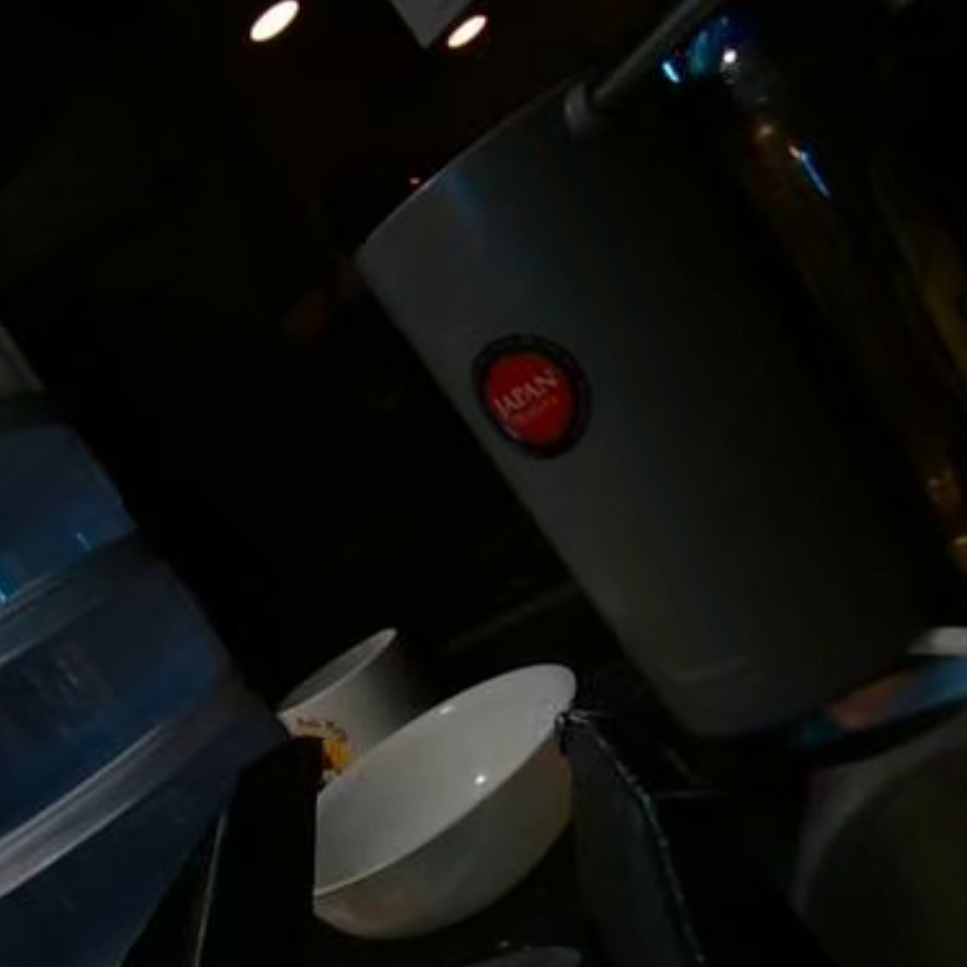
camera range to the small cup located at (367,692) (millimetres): 585
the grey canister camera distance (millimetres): 368
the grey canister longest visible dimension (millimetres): 245
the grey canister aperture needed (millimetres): 119
